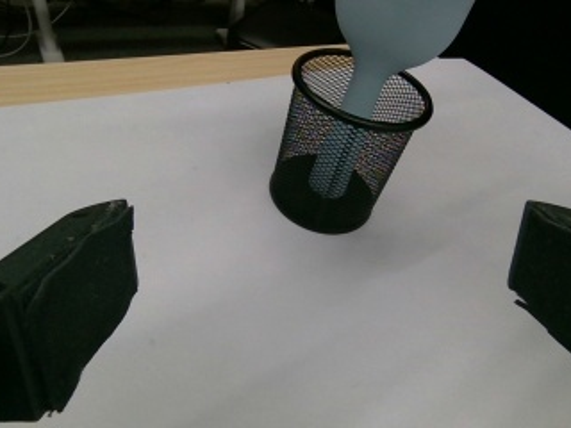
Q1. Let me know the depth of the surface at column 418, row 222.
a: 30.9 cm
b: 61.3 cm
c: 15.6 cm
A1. a

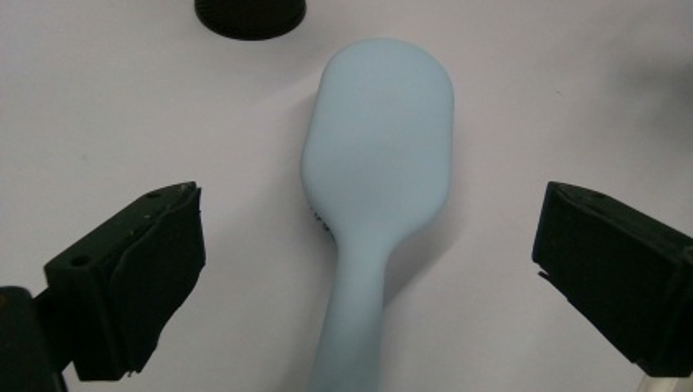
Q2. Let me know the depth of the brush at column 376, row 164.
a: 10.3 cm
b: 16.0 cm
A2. b

